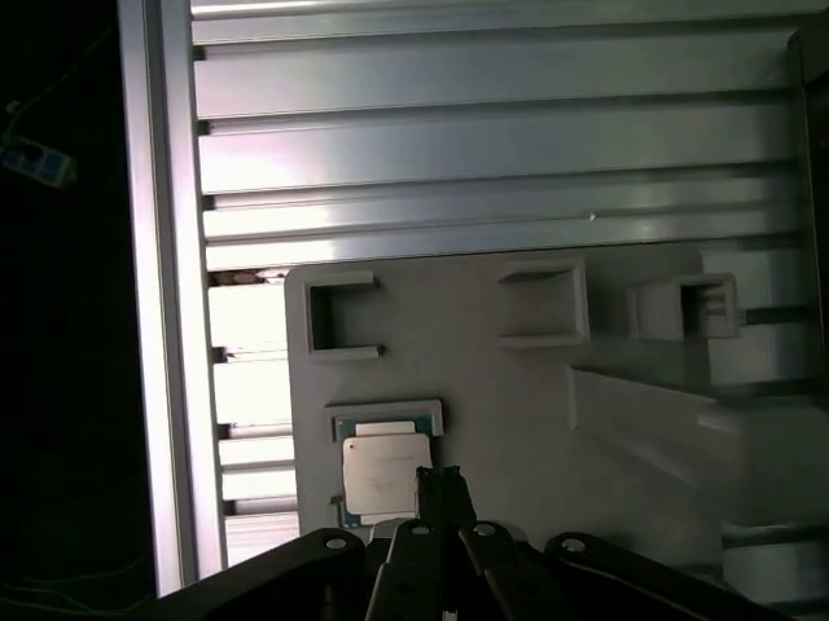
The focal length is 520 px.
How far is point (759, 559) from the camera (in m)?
0.27
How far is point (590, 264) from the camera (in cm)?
26.6
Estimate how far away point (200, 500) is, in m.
0.26
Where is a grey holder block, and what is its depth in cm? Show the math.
Pixel: (704, 320)
Edge pixels: (628, 311), (735, 304)
Span in the image = √((735 − 628)² + (311 − 304)²) = 107 px
Actual span ≈ 4.8 cm
Depth = focal length × actual span ÷ span in the image = 520 × 4.8 ÷ 107 = 23.3 cm
